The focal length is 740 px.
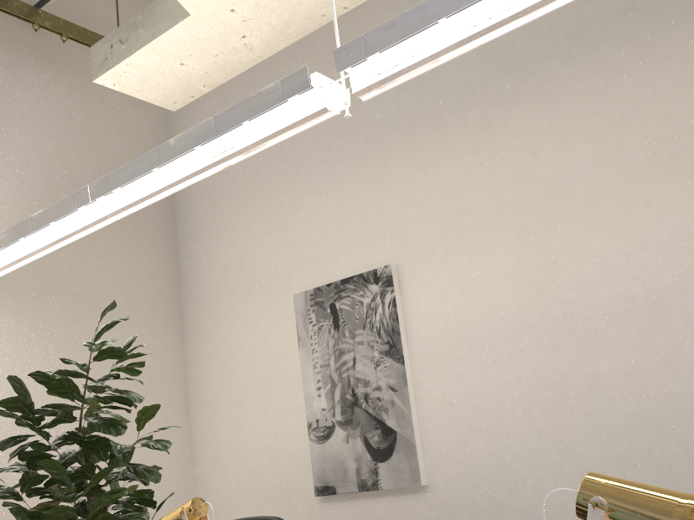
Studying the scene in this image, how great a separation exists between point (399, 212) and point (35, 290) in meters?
2.16

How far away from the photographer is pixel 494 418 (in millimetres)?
3589

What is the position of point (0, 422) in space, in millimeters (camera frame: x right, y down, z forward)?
(-1850, 871, 4017)

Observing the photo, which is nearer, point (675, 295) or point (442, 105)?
point (675, 295)

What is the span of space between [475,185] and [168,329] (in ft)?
7.83

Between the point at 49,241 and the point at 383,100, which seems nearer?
the point at 49,241

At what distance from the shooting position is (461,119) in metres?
3.95

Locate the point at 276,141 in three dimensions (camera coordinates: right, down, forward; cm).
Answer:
(-24, -40, 257)

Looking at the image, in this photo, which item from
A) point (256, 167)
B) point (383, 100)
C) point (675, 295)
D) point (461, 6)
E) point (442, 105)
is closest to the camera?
point (461, 6)

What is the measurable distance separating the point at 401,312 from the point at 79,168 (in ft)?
7.67

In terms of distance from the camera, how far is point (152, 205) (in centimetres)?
524

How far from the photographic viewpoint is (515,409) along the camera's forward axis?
3.53 meters

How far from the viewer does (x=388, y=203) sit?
165 inches

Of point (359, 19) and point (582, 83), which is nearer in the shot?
point (582, 83)

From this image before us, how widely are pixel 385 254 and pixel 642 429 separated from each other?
1652 millimetres

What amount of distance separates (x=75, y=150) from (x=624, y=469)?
3.77m

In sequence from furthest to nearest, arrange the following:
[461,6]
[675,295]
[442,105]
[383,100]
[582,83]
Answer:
[383,100] → [442,105] → [582,83] → [675,295] → [461,6]

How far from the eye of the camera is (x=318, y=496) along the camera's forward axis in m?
4.14

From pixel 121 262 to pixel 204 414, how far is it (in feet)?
3.71

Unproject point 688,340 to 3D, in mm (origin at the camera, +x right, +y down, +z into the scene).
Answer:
(1445, 340, 3077)

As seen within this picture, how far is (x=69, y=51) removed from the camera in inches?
199

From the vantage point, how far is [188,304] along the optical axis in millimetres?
5147

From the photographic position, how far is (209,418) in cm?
486
